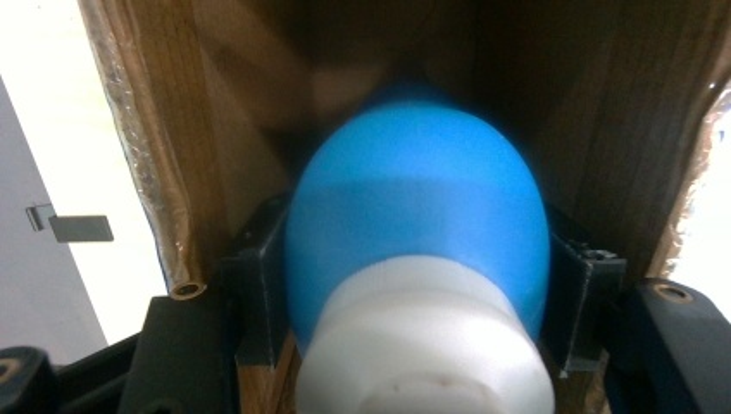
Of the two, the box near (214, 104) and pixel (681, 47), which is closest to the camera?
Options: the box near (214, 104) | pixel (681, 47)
pixel (681, 47)
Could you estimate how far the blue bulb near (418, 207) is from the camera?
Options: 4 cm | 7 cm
7 cm
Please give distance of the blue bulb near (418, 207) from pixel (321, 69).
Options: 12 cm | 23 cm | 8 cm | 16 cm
16 cm
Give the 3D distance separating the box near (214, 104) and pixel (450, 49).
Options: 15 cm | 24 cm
15 cm
